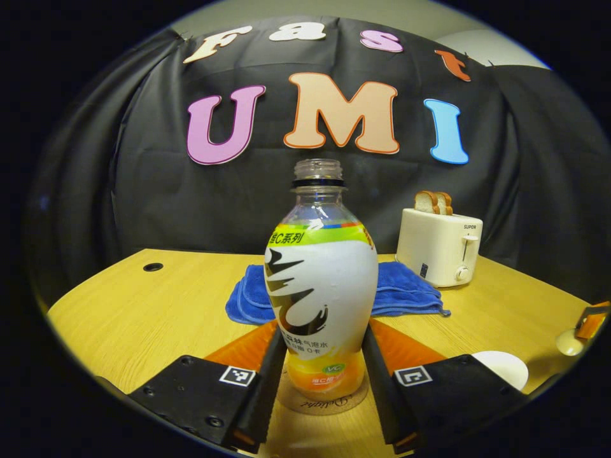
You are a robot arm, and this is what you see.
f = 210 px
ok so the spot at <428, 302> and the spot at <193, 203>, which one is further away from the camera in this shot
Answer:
the spot at <193, 203>
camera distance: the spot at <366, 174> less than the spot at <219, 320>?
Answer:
nope
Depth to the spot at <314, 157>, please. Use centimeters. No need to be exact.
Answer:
54 cm
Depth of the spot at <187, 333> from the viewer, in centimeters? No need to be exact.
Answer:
20 cm
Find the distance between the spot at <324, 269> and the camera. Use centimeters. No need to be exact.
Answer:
8 cm
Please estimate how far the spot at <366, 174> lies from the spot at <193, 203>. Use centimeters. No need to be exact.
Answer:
52 cm
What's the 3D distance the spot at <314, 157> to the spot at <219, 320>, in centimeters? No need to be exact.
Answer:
49 cm
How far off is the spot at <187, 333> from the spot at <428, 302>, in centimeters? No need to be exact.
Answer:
35 cm
